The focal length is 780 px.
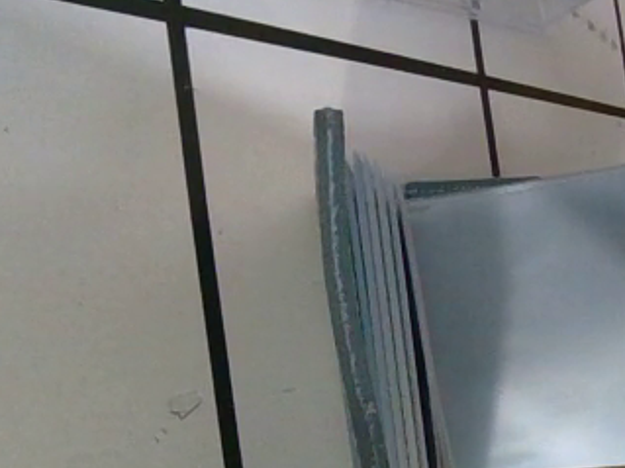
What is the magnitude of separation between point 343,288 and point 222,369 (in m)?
0.060

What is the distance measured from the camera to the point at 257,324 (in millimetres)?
146

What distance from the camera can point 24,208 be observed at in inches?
4.70

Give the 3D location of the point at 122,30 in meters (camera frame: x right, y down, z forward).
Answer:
(-0.032, -0.034, 0.137)

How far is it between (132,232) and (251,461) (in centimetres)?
4.6

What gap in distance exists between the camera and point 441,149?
0.195 metres

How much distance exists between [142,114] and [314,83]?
0.044 meters

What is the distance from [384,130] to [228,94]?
0.045 metres

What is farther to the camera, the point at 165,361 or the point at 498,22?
the point at 498,22

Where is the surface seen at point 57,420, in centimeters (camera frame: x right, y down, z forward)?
(-3.8, 2.8, 11.7)

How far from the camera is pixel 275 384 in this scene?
0.146 m

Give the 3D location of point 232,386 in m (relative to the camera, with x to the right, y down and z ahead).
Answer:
(-0.014, 0.028, 0.139)

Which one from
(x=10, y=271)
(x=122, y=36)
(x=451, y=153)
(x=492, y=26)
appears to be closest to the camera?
(x=10, y=271)

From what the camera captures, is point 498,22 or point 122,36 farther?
point 498,22

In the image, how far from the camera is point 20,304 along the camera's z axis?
0.116 meters

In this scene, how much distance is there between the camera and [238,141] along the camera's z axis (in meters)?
0.150

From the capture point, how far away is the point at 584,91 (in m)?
0.257

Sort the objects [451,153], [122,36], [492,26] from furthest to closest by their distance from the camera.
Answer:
[492,26]
[451,153]
[122,36]

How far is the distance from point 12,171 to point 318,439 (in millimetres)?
75

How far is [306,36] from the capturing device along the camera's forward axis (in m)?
0.168

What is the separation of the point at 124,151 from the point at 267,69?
3.9 cm

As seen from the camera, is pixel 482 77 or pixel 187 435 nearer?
pixel 187 435

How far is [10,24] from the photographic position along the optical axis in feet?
0.405
